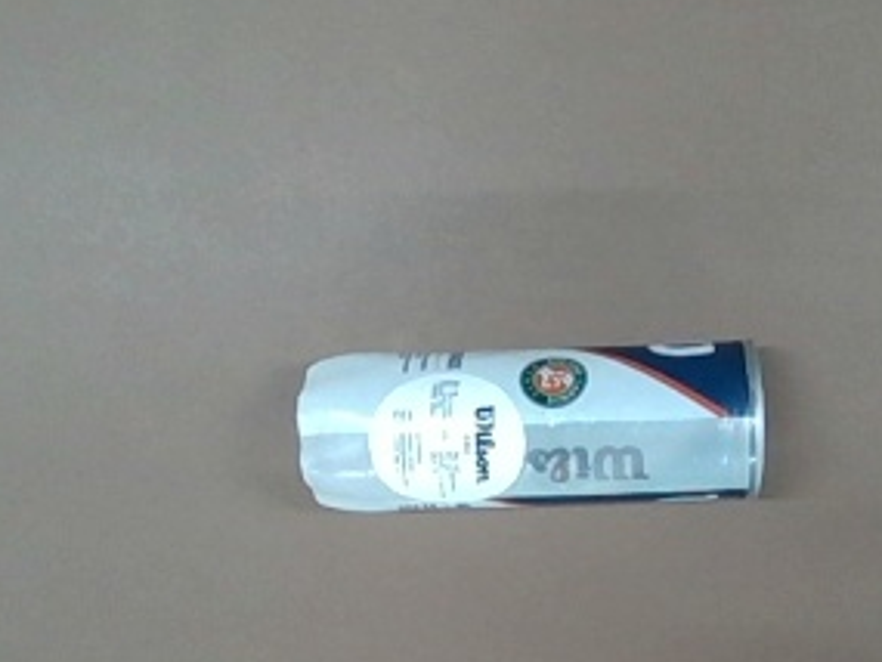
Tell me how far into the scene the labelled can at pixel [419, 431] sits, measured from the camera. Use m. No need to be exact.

0.54 metres

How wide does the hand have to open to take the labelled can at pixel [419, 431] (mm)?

69 millimetres

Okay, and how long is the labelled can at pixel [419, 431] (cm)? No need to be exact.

21 centimetres

